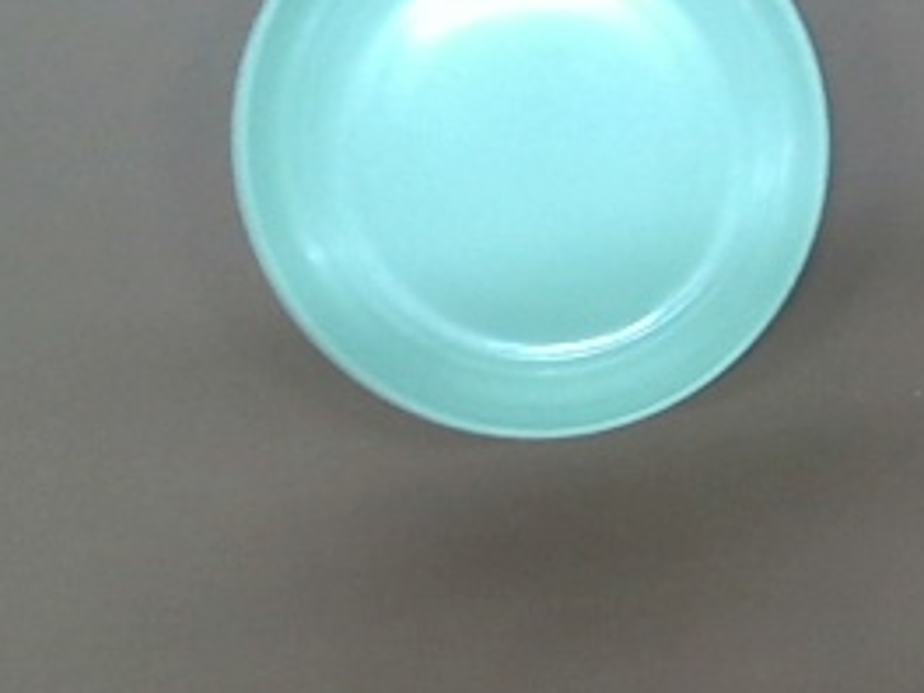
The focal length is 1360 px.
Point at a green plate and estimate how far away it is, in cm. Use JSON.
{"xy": [537, 106], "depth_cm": 47.0}
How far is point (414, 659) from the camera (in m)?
0.53
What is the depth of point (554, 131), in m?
0.47
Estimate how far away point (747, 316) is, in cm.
47.2
